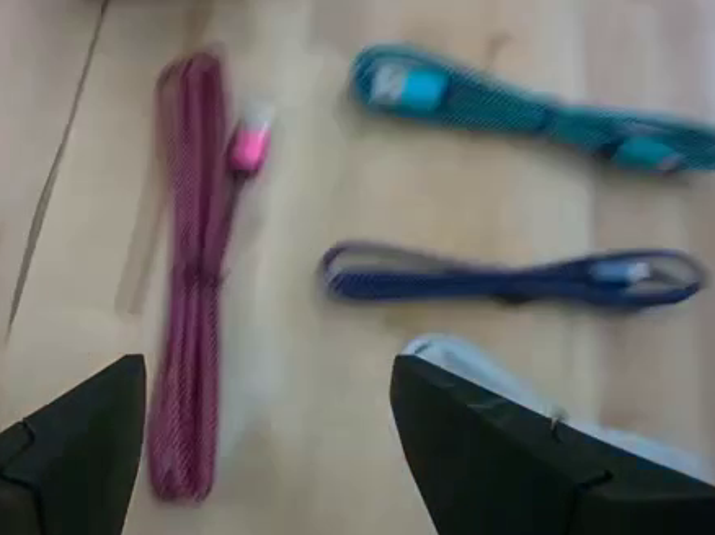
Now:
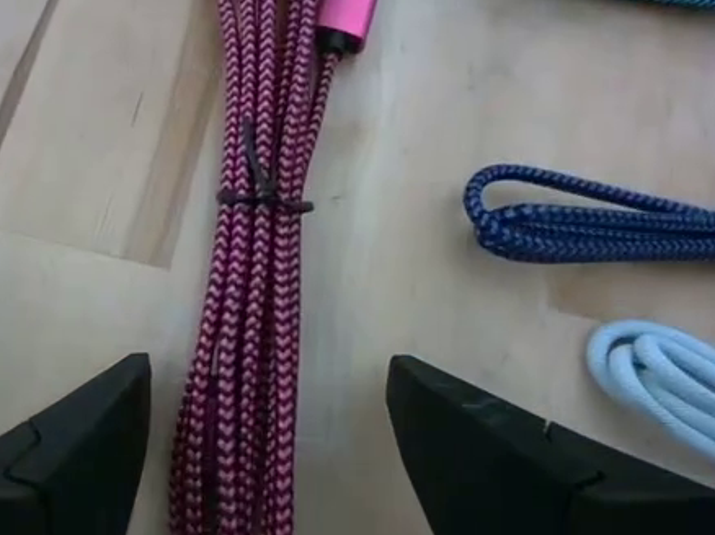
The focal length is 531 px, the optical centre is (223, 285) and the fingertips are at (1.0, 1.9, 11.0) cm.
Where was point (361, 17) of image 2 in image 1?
[257, 155]
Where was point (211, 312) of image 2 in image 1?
[167, 345]
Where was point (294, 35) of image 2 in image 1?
[214, 172]
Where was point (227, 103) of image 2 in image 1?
[175, 215]
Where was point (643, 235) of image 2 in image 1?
[437, 281]
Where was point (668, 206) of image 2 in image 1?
[453, 262]
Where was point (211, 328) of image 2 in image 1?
[166, 354]
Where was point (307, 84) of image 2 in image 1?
[223, 202]
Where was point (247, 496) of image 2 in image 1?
[191, 451]
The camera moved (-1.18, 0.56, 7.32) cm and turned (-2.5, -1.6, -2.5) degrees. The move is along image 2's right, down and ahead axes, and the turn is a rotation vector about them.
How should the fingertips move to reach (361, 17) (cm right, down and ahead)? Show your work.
Same point in image 1: (257, 155)
Lens distortion: small
With the camera's turn undone = (257, 155) rotated by (2.5, 1.6, 2.5) degrees = (279, 132)
Parallax in y = 132 - 17 = 115 px
Pixels from centre = 132 - 285 = -153 px
Depth = (focal length * move down - pixels from centre * move ahead) / parallax = (531 * 0.56 - (-153) * 7.32) / 115 = (297.36 - (-1119.96)) / 115 = 1417.32 / 115 = 12.3 cm
Right of the camera = (x - centre x) * depth / focal length = (361 - 223) * 12.3 / 531 = 3.2 cm
Down from the camera = (y - centre y) * depth / focal length = (17 - 285) * 12.3 / 531 = -6.2 cm
Offset = (right, down, depth) - fingertips = (3.2, -6.2, 12.3) - (1.0, 1.9, 11.0) = (2.2, -8.1, 1.3) cm
Is that point where the fingertips would close? no
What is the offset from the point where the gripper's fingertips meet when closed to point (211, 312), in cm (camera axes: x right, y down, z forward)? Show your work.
Same point in image 1: (167, 345)
Lens distortion: small
With the camera's turn undone = (167, 345) rotated by (2.5, 1.6, 2.5) degrees = (180, 319)
Parallax in x = 180 - 211 = -31 px
Pixels from centre = 180 - 223 = -43 px
Depth = (focal length * move right - pixels from centre * move ahead) / parallax = (531 * (-1.18) - (-43) * 7.32) / (-31) = (-626.58 - (-314.76)) / (-31) = -311.82 / (-31) = 10.1 cm
Right of the camera = (x - centre x) * depth / focal length = (211 - 223) * 10.1 / 531 = -0.2 cm
Down from the camera = (y - centre y) * depth / focal length = (312 - 285) * 10.1 / 531 = 0.5 cm
Offset = (right, down, depth) - fingertips = (-0.2, 0.5, 10.1) - (1.0, 1.9, 11.0) = (-1.2, -1.4, -0.9) cm
Is that point where the fingertips would close? maybe
